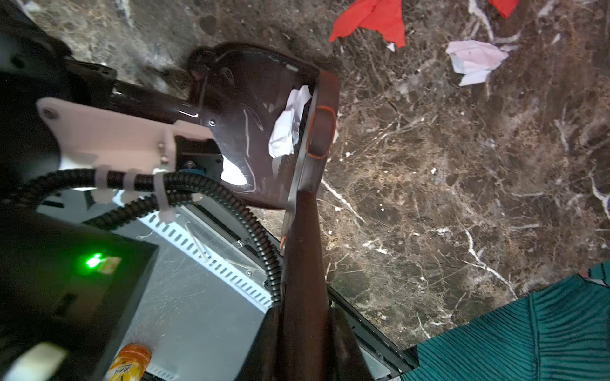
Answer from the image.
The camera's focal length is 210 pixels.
The nearer to the camera, of the spot at pixel (x=207, y=170) and the spot at pixel (x=160, y=207), is the spot at pixel (x=160, y=207).
The nearer to the camera, of the spot at pixel (x=166, y=152) and the spot at pixel (x=387, y=321), is the spot at pixel (x=166, y=152).
The nearer to the camera, of the spot at pixel (x=552, y=343) and the spot at pixel (x=288, y=37), is the spot at pixel (x=288, y=37).
The Euclidean distance from the spot at pixel (x=552, y=343) to the spot at pixel (x=227, y=295) measures 577 mm.
The spot at pixel (x=227, y=295) is at a depth of 388 mm.
The 3D distance between the spot at pixel (x=160, y=207) and the spot at pixel (x=288, y=37) comes to 196 mm.
The distance of the spot at pixel (x=166, y=152) from the spot at pixel (x=207, y=170) is about 28 mm.
